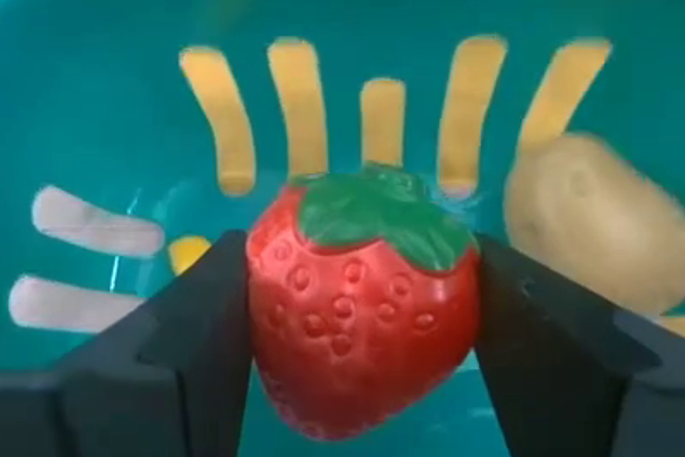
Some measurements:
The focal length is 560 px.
Of the red strawberry near (x=361, y=251) and the tan potato near (x=594, y=220), nearest the camera position is the red strawberry.
A grasp on the red strawberry near (x=361, y=251) requires a jaw opening of about thirty-seven millimetres.
